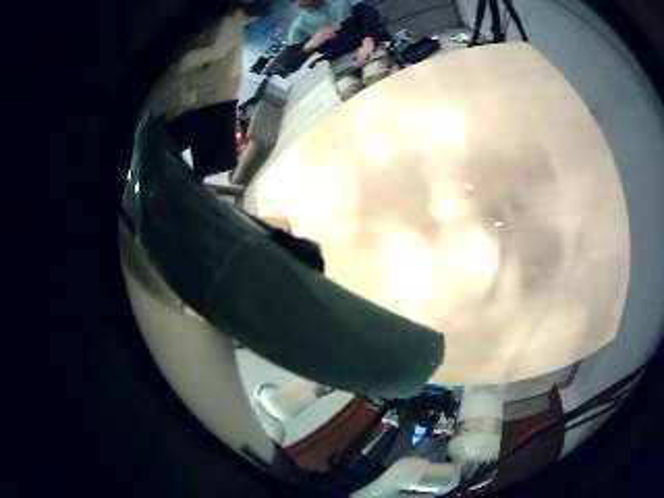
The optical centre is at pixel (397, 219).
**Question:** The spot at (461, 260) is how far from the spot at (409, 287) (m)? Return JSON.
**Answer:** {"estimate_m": 0.115}

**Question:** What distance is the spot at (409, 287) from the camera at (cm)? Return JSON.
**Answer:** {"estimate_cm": 29.3}

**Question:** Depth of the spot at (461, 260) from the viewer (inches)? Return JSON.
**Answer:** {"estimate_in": 10.0}

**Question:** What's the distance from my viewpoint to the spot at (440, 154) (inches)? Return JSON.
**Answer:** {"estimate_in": 11.3}

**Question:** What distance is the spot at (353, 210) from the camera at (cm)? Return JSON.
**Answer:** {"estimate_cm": 38.1}

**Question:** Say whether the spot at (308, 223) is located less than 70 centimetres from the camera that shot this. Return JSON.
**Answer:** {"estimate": true}

